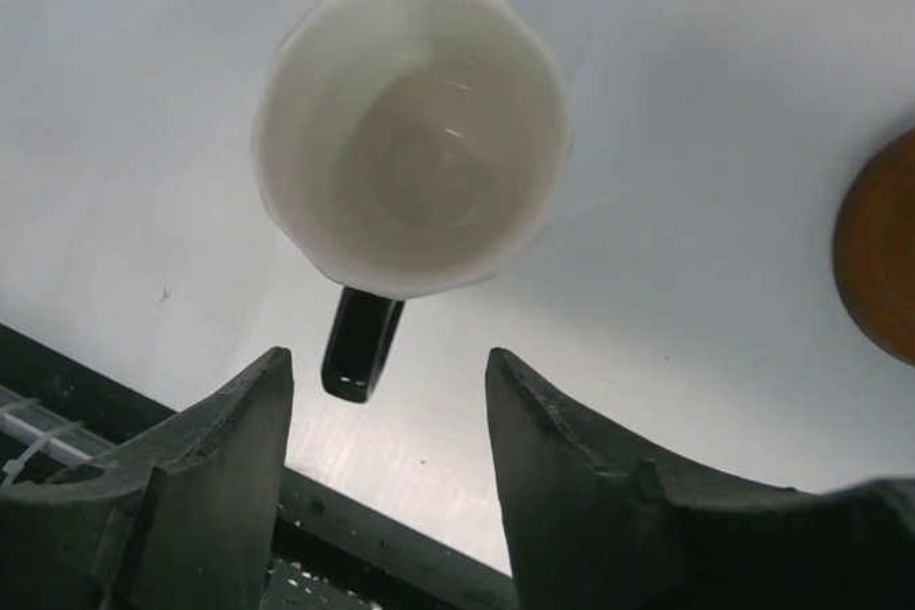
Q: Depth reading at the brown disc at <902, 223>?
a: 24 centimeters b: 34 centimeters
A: a: 24 centimeters
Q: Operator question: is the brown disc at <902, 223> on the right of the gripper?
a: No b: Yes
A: b: Yes
